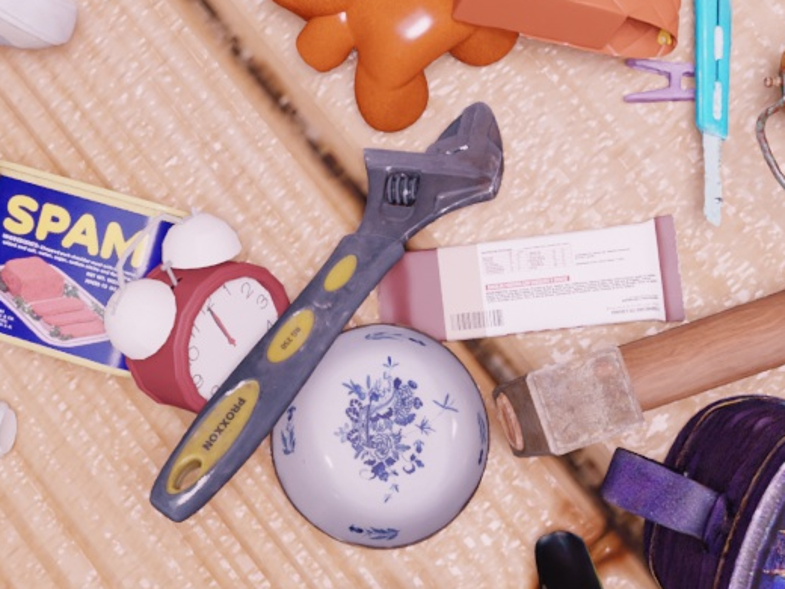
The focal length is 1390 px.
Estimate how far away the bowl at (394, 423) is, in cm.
72.2
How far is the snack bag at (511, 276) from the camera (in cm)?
72.9
